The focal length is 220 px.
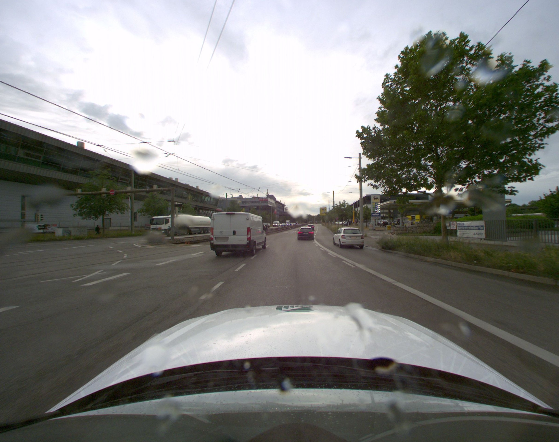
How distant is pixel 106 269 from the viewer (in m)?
9.22

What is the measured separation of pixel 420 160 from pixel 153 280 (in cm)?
1190

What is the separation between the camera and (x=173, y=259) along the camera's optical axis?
37.4 feet

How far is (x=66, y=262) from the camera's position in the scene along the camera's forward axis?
37.6ft

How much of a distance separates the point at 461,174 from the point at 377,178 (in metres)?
4.48

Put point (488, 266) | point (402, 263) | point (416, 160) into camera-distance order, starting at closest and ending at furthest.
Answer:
point (488, 266) → point (402, 263) → point (416, 160)

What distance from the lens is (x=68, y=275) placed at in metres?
8.07

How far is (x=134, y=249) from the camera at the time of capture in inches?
681

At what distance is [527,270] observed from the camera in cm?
602

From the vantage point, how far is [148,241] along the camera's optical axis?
25243mm

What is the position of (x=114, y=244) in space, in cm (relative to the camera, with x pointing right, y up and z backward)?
(-1492, -213, -2137)

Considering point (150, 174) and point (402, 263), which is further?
point (150, 174)

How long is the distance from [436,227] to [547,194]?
33157mm

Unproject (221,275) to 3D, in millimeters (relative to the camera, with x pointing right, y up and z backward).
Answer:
(-1801, -1713, -7244)

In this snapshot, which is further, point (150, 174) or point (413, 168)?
point (150, 174)

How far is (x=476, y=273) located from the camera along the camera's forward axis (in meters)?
7.06

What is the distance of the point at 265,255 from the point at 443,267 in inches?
322

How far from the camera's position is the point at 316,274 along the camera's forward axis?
7188 mm

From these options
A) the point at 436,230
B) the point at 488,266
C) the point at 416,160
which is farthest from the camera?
the point at 436,230

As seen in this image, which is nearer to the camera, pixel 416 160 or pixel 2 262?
pixel 416 160

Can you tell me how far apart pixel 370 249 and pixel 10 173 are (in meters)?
50.3

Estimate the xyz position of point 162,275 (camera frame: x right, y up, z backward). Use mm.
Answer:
(-3733, -1736, -7455)

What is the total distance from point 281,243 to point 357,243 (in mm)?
7657
